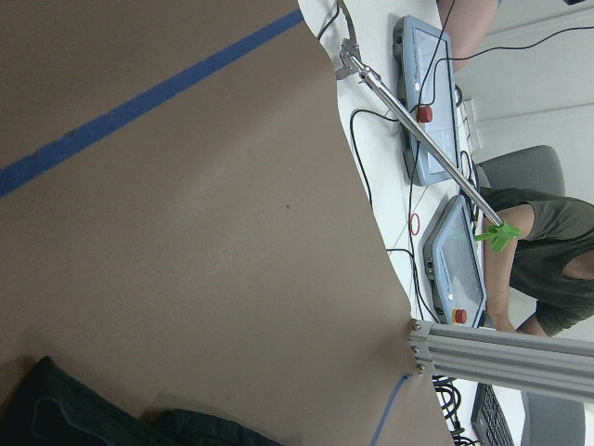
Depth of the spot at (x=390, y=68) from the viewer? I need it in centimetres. 74.4 cm.
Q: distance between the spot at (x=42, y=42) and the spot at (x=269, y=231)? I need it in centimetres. 18.5 cm.
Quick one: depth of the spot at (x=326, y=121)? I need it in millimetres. 393 mm.
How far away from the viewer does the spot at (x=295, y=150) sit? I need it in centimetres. 35.7 cm.
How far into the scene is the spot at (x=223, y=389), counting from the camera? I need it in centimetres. 28.9 cm.
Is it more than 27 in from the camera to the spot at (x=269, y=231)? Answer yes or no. No.
